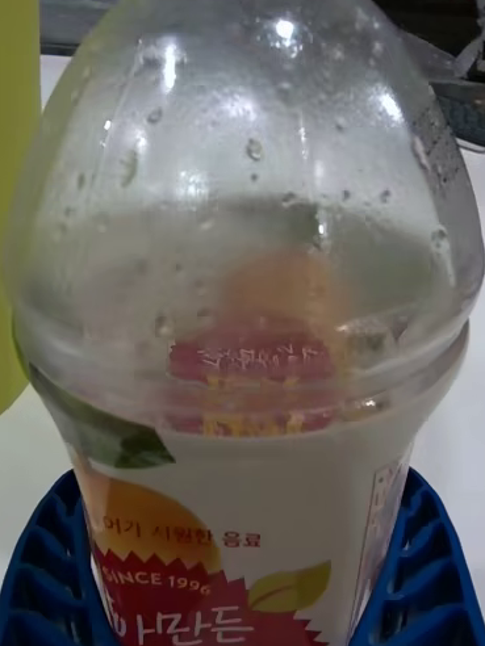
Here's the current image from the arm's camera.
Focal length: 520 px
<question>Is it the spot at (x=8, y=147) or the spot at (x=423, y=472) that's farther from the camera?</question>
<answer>The spot at (x=423, y=472)</answer>
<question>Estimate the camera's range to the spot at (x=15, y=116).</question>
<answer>6.9 inches</answer>
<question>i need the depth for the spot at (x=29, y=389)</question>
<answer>9.5 inches</answer>
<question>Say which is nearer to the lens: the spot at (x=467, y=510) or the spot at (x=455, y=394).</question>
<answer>The spot at (x=467, y=510)</answer>
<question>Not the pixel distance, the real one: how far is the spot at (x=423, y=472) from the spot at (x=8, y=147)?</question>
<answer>8.2 inches</answer>
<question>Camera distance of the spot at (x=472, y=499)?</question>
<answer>8.6 inches</answer>
